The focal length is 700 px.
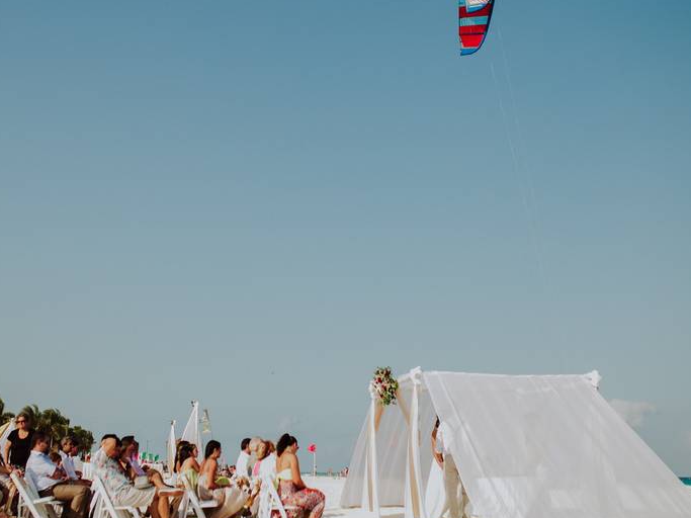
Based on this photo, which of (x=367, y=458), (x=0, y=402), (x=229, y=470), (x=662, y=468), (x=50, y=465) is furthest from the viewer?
(x=0, y=402)

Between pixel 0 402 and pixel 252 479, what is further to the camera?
pixel 0 402

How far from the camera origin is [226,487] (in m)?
9.95

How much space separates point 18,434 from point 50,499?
1.13 meters

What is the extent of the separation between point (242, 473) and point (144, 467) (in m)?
2.00

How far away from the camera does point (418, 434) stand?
36.6 feet

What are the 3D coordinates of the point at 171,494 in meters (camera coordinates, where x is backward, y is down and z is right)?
(-9.10, 3.06, -2.27)

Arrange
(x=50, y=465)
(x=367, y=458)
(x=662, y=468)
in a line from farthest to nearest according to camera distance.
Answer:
(x=367, y=458) > (x=662, y=468) > (x=50, y=465)

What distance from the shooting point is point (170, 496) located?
30.6ft

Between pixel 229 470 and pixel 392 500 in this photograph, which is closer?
pixel 392 500

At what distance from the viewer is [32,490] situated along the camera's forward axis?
8.68 m

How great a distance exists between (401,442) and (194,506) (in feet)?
18.9

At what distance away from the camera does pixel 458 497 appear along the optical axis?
36.5 ft

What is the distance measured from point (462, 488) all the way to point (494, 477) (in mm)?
1774

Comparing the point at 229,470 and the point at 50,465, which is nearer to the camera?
the point at 50,465

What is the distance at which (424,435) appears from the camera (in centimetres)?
1409

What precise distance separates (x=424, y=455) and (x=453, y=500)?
11.2ft

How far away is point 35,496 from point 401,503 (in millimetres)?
8326

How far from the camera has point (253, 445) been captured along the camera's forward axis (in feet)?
36.1

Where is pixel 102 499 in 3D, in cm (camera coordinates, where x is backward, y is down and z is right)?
(-859, 297, -300)

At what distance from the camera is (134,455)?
11.0 m

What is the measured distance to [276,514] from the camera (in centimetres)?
953

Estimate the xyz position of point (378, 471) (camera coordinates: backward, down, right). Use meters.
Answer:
(-14.37, 4.29, 0.66)
